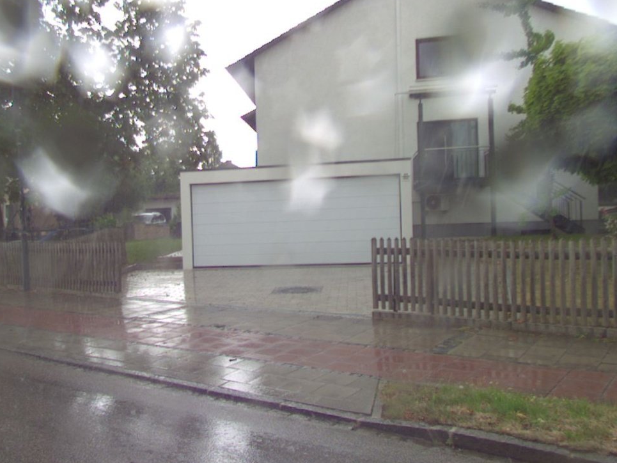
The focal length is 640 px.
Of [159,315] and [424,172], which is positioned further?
[424,172]

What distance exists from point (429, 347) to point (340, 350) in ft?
27.6

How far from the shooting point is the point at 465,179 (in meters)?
20.8

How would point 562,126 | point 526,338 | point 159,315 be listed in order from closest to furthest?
point 526,338 < point 159,315 < point 562,126

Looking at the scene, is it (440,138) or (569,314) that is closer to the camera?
(569,314)

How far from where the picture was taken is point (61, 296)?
1266 centimetres

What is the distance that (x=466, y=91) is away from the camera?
22.4 meters

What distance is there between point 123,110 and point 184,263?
16.7 feet

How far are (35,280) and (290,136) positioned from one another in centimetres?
1166

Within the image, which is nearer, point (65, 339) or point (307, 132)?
point (65, 339)

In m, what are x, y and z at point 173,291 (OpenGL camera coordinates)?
(-2.83, -1.21, -13.06)

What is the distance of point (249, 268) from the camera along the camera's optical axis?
55.4 feet

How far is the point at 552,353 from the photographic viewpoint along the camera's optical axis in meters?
7.81

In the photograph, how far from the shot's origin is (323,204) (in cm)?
1682

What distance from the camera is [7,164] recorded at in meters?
16.8

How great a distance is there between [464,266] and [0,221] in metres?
14.7

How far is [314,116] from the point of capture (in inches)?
895

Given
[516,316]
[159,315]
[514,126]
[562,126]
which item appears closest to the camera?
[516,316]

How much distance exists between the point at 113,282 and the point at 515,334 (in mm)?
7241

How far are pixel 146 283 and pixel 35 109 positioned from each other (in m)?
9.75

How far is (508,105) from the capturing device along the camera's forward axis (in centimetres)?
2235

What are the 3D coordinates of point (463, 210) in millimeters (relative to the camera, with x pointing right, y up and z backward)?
(5077, 691, -22492)

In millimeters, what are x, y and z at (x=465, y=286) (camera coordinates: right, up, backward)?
(1956, -684, -8591)
